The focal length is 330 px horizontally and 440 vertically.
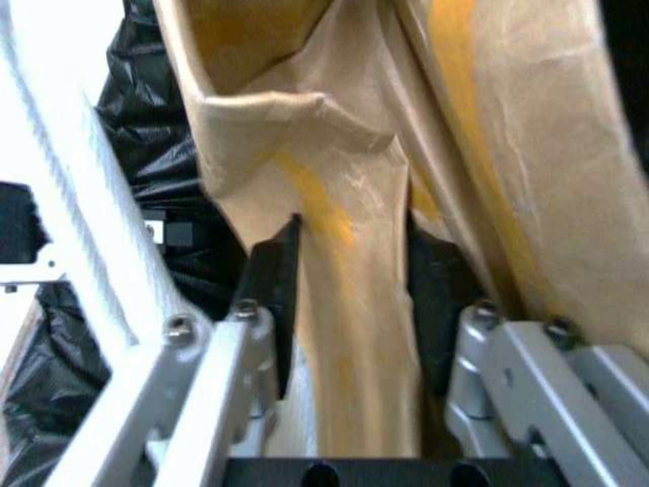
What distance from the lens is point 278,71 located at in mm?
139

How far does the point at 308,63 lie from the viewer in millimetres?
137

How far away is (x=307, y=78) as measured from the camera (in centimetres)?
13.8
